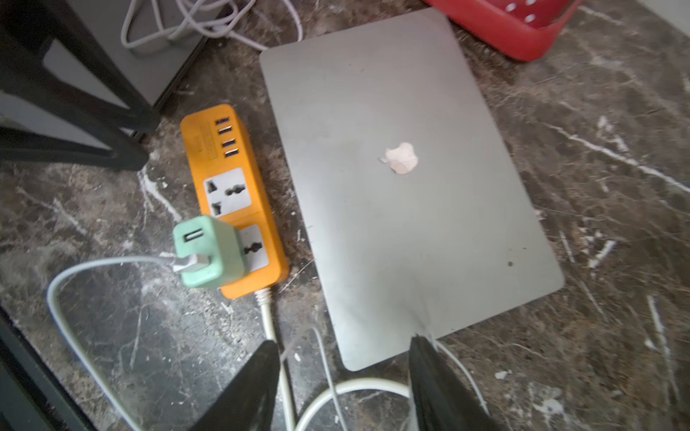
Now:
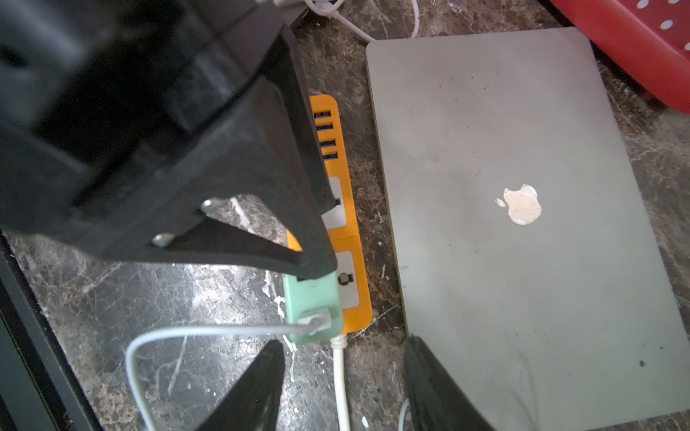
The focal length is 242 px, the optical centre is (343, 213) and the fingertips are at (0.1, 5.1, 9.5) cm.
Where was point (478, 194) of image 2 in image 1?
[364, 156]
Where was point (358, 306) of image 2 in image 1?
[268, 265]
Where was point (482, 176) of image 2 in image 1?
[366, 142]
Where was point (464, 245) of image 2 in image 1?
[357, 199]
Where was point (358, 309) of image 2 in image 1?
[268, 267]
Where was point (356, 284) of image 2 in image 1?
[264, 248]
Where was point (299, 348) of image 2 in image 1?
[235, 310]
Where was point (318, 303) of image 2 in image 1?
[197, 252]
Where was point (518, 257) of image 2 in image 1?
[402, 201]
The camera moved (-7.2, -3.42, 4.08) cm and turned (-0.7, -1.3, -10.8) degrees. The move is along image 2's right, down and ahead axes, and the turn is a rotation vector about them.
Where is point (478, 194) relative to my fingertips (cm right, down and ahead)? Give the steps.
Same point in image 1: (364, 156)
Lens distortion: small
Corrected for the turn = (364, 156) rotated by (0.7, 1.3, 10.8) degrees = (380, 158)
Parallax in x = 380 - 478 = -98 px
Pixels from centre = 380 - 343 = 37 px
Depth = (focal length × move right - pixels from centre × move ahead) / parallax = (242 × (-7.2) - 37 × 4.08) / (-98) = (-1742.4 - 150.96) / (-98) = -1893.36 / (-98) = 19.3 cm
Right of the camera = (x - centre x) × depth / focal length = (478 - 343) × 19.3 / 242 = 10.8 cm
Down from the camera = (y - centre y) × depth / focal length = (194 - 213) × 19.3 / 242 = -1.5 cm
From the fingertips = (right, down, depth) - fingertips = (10.8, -1.5, 19.3) - (0.1, 5.1, 9.5) = (10.7, -6.6, 9.8) cm
Between the fingers? no
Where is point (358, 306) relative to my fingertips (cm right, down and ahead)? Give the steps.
Same point in image 1: (268, 265)
Lens distortion: small
Corrected for the turn = (268, 265) rotated by (0.7, 1.3, 10.8) degrees = (266, 247)
Parallax in x = 266 - 358 = -92 px
Pixels from centre = 266 - 343 = -77 px
Depth = (focal length × move right - pixels from centre × move ahead) / parallax = (242 × (-7.2) - (-77) × 4.08) / (-92) = (-1742.4 - (-314.16)) / (-92) = -1428.24 / (-92) = 15.5 cm
Right of the camera ≈ 1.0 cm
Down from the camera ≈ 5.6 cm
From the fingertips = (right, down, depth) - fingertips = (1.0, 5.6, 15.5) - (0.1, 5.1, 9.5) = (0.9, 0.5, 6.0) cm
Between the fingers? no
